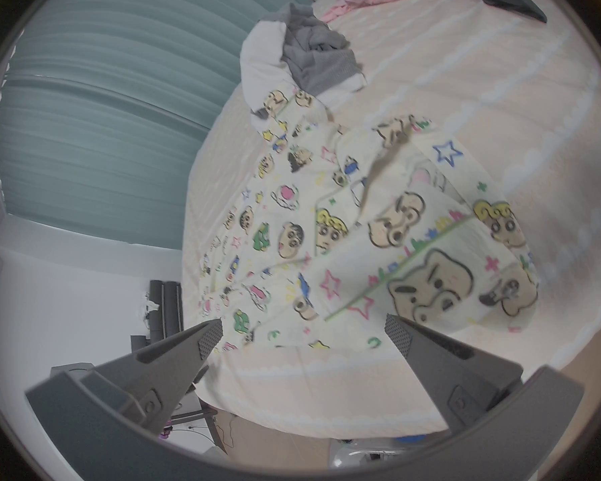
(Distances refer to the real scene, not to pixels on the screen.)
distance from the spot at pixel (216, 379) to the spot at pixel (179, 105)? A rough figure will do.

1.57 m

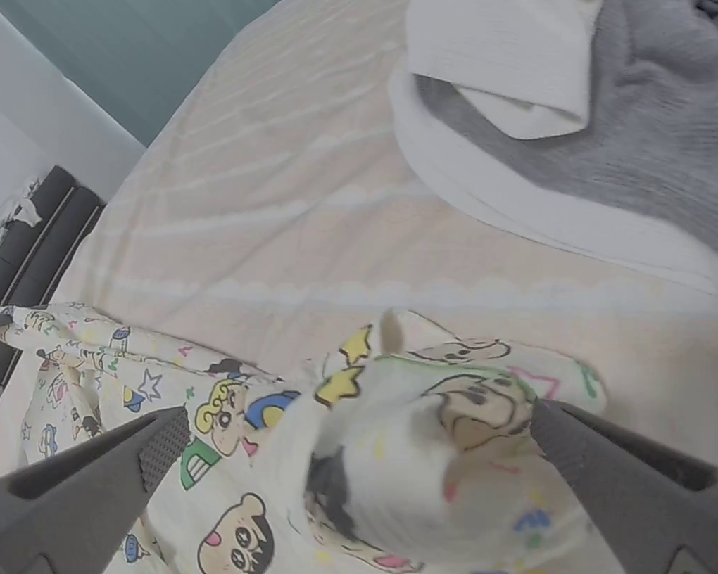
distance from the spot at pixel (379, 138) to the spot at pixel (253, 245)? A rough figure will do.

0.13 m

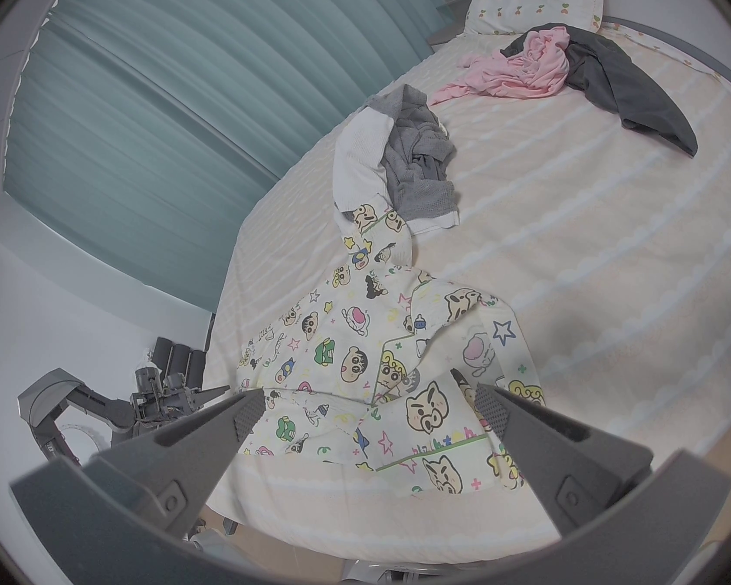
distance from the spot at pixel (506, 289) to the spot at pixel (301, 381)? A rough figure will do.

0.34 m

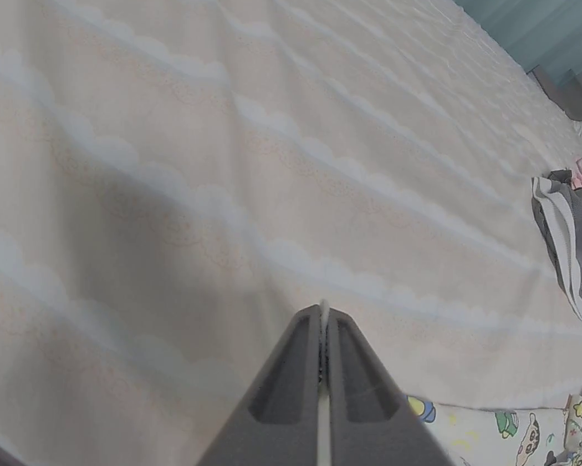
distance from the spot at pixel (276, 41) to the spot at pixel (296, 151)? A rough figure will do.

0.11 m

